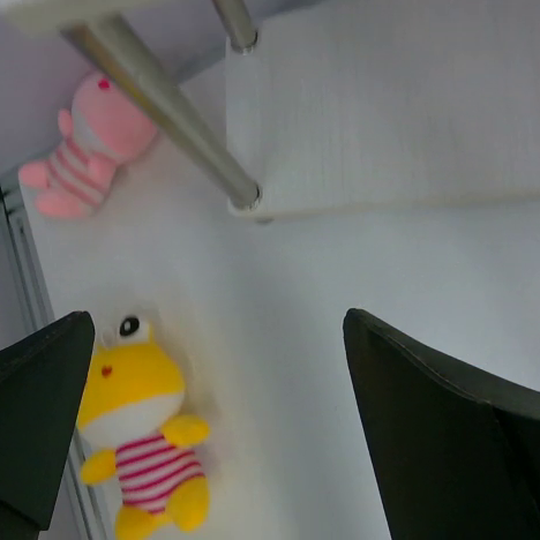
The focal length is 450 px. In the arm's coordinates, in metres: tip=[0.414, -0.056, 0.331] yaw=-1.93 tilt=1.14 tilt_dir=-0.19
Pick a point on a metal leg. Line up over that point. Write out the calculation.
Metal leg: pixel (111, 44)
Going straight down, the gripper lands at: (329, 355)
Error right in the image ≈ -0.046 m
Error up in the image ≈ 0.117 m
Image right, in the arm's axes = (cos(yaw), sin(yaw)) = (cos(-1.93), sin(-1.93)) = (-0.352, -0.936)
Image up, in the arm's axes = (-sin(yaw), cos(yaw)) = (0.936, -0.352)
Move = error right * image right + error up * image up = -0.046 * (-0.352, -0.936) + 0.117 * (0.936, -0.352) = (0.126, 0.002) m
Goal = tip + move = (0.414, -0.056) + (0.126, 0.002) = (0.540, -0.054) m
Length of the move = sqrt(0.126^2 + 0.002^2) = 0.126 m
Lined up before the move (within 0.02 m)? 0.126 >= 0.02, so no
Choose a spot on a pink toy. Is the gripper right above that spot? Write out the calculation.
Pink toy: pixel (106, 130)
Going straight down, the gripper lands at: (329, 355)
Error right in the image ≈ -0.204 m
Error up in the image ≈ 0.228 m
Image right, in the arm's axes = (cos(yaw), sin(yaw)) = (cos(-1.93), sin(-1.93)) = (-0.352, -0.936)
Image up, in the arm's axes = (-sin(yaw), cos(yaw)) = (0.936, -0.352)
Move = error right * image right + error up * image up = -0.204 * (-0.352, -0.936) + 0.228 * (0.936, -0.352) = (0.285, 0.111) m
Goal = tip + move = (0.414, -0.056) + (0.285, 0.111) = (0.699, 0.055) m
Length of the move = sqrt(0.285^2 + 0.111^2) = 0.306 m
Lined up (within 0.02 m)? 0.306 >= 0.02, so no
